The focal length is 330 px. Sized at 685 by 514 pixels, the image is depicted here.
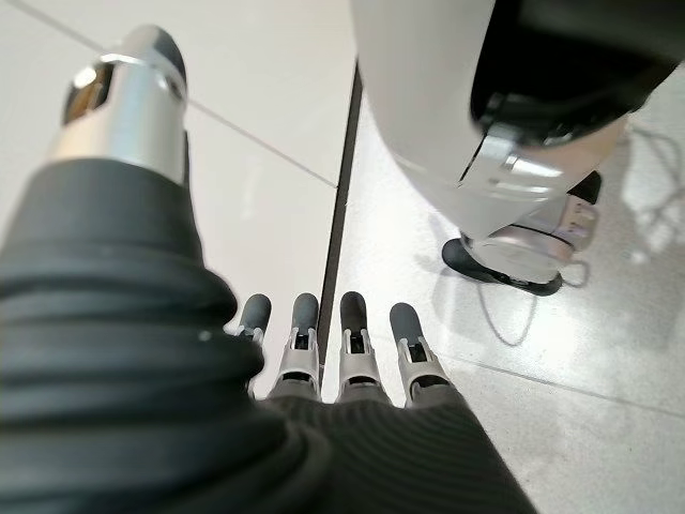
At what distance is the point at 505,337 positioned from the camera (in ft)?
1.72

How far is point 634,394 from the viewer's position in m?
0.46

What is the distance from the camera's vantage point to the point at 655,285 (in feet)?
1.55

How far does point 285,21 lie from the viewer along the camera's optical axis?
0.47 metres

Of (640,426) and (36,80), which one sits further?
(640,426)

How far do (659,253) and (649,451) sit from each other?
0.26 meters

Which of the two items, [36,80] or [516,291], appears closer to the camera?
[36,80]

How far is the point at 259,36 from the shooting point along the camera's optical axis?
43.2 centimetres

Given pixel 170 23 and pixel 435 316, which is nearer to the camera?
pixel 170 23

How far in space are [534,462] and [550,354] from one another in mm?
149

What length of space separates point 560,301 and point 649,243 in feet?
0.46

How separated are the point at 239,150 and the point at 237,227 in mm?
96

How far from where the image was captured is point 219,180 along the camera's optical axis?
0.40 metres

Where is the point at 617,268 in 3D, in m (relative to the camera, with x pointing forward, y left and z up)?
(0.490, -0.429, -0.040)

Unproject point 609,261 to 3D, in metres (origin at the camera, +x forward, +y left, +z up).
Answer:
(0.493, -0.421, -0.031)

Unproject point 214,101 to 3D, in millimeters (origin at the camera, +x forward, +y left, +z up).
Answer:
(383, 118, 158)

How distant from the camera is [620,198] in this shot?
1.632 feet

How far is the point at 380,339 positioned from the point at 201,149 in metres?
0.42

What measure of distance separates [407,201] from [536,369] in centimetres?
32.6

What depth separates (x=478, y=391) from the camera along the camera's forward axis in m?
0.52

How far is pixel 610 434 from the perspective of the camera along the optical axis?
459mm
